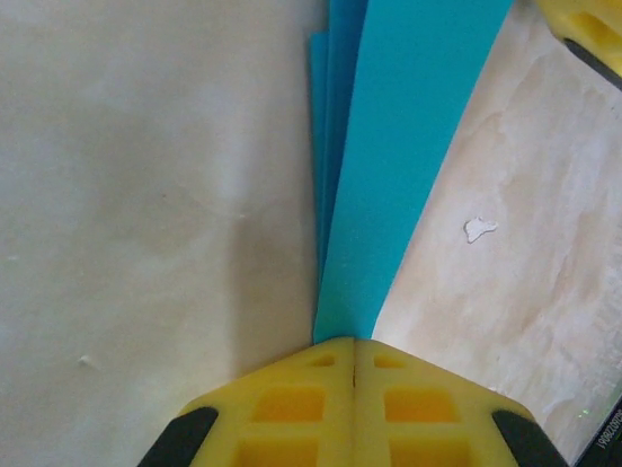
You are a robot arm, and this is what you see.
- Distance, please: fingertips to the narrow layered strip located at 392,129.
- Roughly 5.0 cm
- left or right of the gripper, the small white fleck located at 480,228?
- Right
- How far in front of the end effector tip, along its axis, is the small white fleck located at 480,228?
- Roughly 3.5 cm
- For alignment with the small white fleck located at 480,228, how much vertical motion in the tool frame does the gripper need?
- 1.2 cm up
